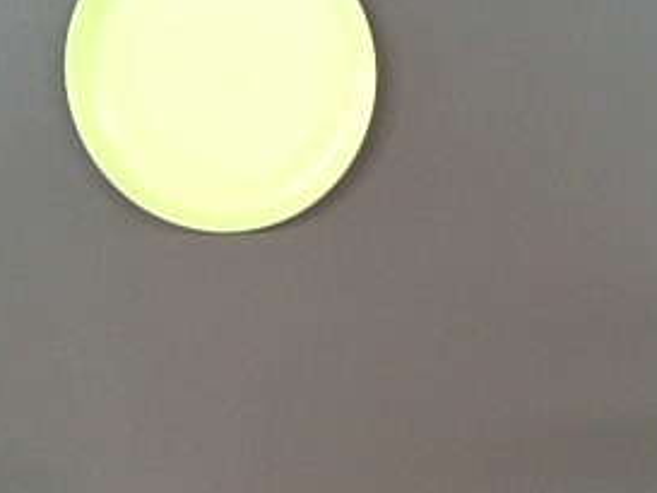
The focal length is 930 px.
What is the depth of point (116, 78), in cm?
56.6
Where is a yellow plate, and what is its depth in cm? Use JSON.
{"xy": [222, 42], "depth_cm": 56.1}
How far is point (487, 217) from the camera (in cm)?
59.1
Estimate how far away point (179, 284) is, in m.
0.606
